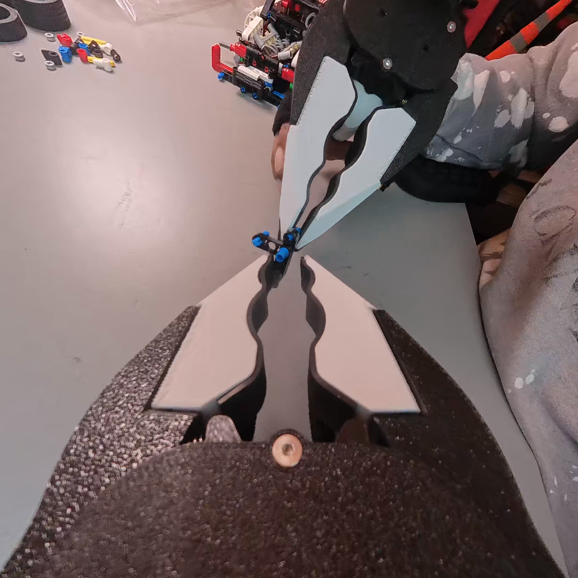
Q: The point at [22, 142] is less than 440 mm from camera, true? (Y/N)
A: Y
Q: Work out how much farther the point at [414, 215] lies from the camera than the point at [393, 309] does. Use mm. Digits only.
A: 61
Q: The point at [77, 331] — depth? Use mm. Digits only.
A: 158
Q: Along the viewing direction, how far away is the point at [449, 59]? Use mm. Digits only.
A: 143
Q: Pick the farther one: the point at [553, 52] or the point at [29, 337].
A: point at [553, 52]
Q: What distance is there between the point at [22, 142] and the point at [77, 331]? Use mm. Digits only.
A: 173
